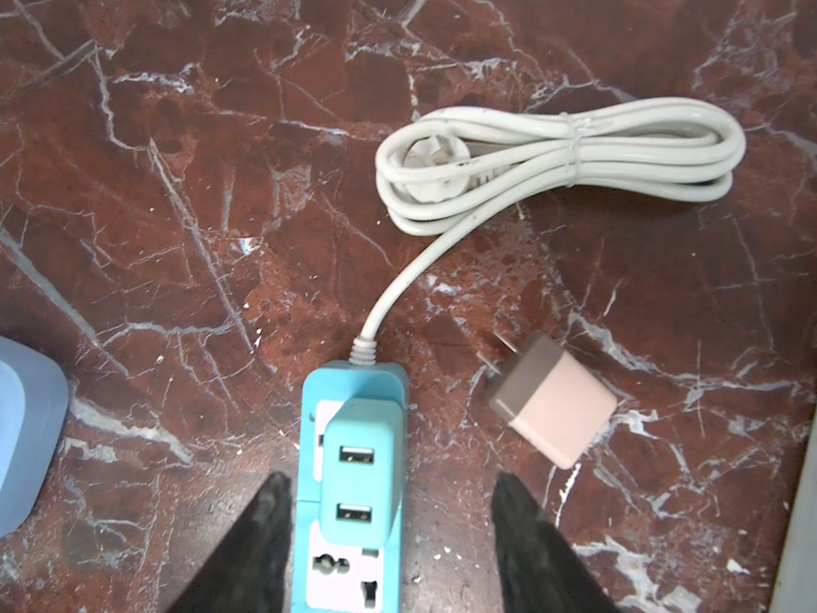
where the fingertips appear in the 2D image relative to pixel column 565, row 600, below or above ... above
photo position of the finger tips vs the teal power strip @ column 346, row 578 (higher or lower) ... higher
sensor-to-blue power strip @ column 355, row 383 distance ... 7.6 inches
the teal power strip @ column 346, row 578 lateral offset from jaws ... 0.6 inches left
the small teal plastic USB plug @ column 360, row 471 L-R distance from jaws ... 0.3 inches left
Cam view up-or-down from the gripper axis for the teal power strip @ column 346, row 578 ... down
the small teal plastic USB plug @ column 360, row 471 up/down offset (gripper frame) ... 1.6 inches down
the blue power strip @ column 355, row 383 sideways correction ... 0.5 inches left
